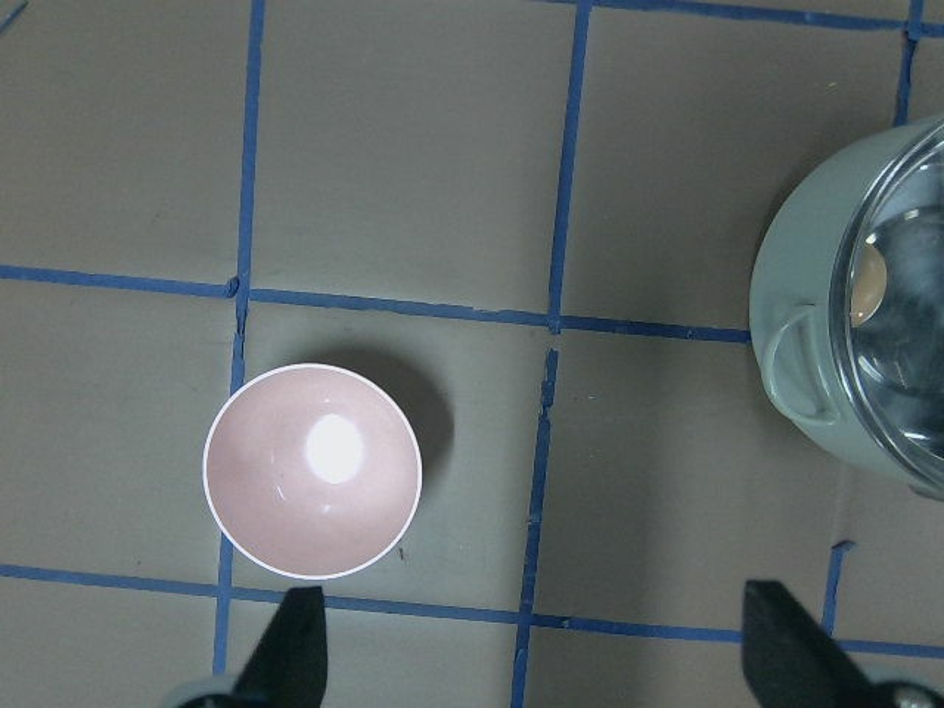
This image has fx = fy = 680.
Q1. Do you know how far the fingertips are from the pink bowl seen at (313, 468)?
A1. 39.2 centimetres.

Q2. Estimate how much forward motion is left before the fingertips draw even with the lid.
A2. 32.6 centimetres.

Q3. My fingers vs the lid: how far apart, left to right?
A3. 27.2 centimetres to the right.

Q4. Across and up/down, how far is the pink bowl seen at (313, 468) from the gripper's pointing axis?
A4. 14.0 centimetres to the left, then 7.0 centimetres down.

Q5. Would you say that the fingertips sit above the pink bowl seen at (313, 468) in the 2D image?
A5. No.

